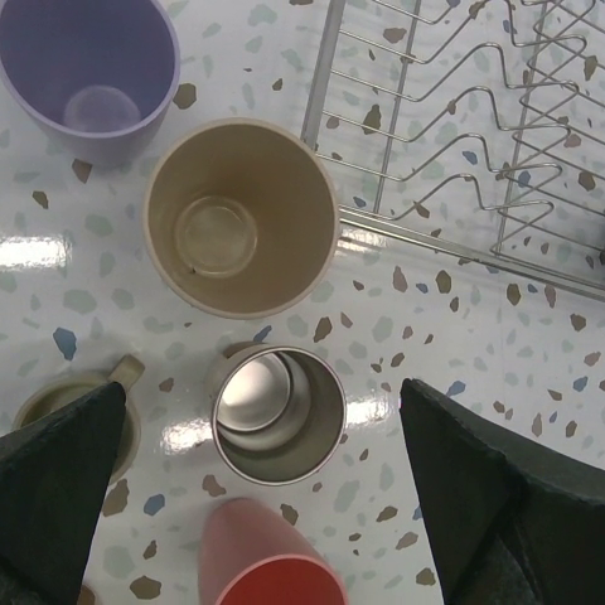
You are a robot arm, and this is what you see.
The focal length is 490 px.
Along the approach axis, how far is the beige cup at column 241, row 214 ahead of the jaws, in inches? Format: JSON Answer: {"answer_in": 7.4}
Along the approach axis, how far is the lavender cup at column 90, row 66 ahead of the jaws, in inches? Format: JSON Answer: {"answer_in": 8.6}
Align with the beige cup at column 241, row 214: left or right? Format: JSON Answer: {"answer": "left"}
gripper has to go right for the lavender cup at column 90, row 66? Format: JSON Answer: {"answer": false}
